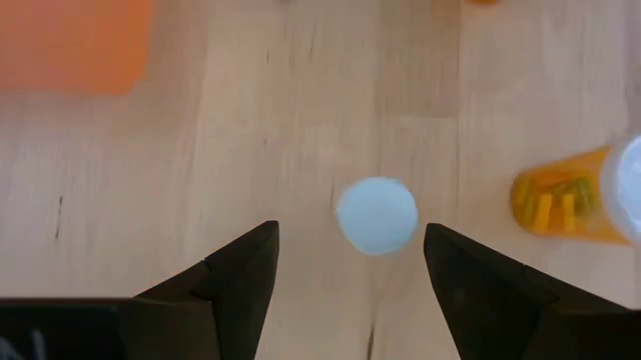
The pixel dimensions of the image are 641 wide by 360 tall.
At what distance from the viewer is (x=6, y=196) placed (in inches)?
6.68

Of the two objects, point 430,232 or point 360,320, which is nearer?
point 430,232

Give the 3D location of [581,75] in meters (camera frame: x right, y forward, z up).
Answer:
(0.144, 0.179, 0.060)

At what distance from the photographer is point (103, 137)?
0.174 m

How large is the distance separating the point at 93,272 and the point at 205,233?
6.1cm

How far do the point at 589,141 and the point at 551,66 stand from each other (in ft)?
0.152

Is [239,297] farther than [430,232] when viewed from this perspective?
No

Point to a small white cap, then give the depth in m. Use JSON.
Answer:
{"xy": [378, 216], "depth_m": 0.107}

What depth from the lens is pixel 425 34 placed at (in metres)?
0.181

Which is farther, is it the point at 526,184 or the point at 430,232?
the point at 526,184

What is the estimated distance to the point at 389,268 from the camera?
0.548 ft

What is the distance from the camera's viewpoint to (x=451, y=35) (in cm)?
18.1

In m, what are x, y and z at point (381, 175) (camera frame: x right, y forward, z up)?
(0.031, 0.172, 0.004)

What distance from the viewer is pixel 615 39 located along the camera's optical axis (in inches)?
7.15

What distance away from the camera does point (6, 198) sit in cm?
17.0

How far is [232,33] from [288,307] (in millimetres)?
152

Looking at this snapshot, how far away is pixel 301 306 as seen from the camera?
0.165m

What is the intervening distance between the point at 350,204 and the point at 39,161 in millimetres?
175
